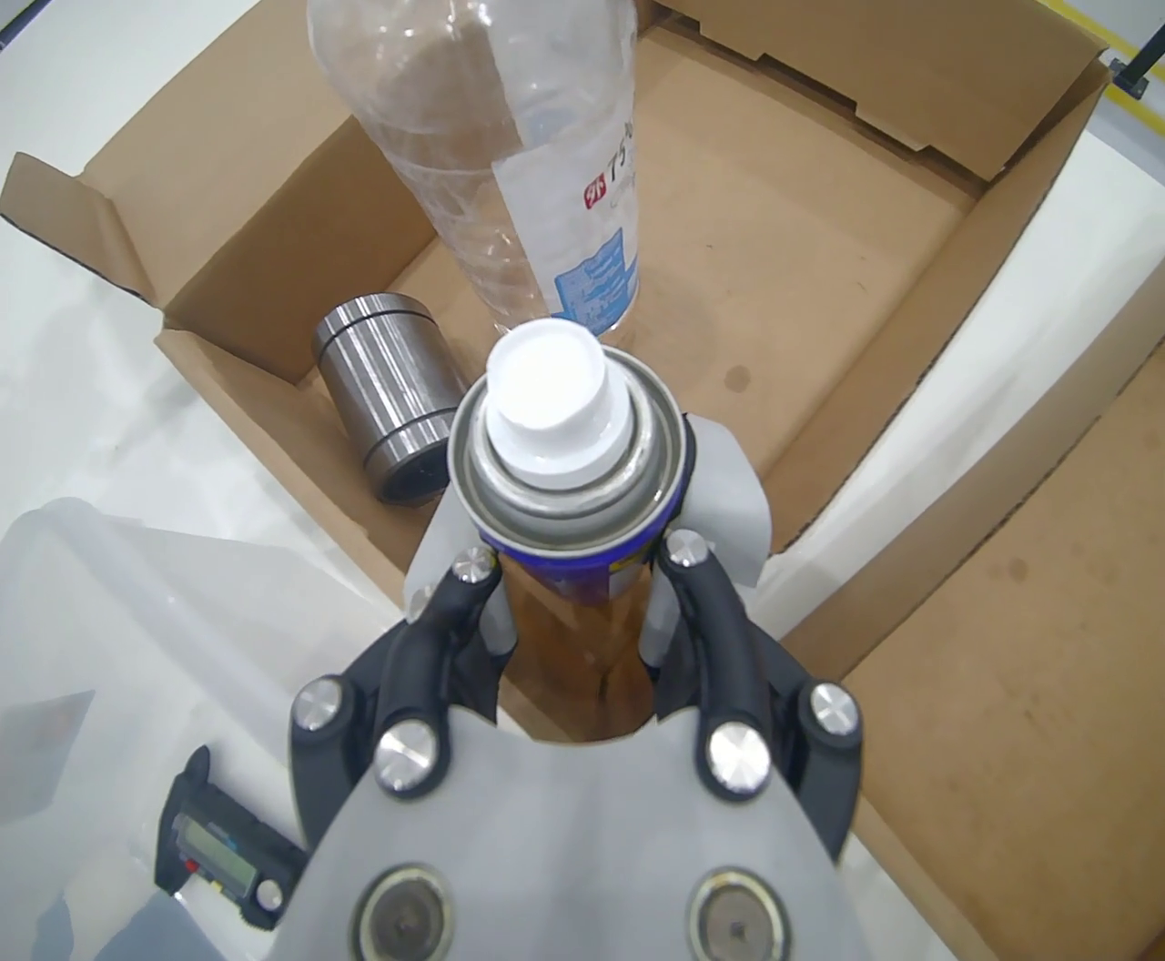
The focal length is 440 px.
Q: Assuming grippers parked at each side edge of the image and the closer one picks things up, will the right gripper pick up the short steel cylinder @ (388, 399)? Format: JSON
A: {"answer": "no"}
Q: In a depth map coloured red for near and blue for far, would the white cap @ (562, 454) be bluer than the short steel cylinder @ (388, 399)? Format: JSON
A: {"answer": "no"}
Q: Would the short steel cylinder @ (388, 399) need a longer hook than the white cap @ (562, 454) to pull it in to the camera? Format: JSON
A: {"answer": "yes"}
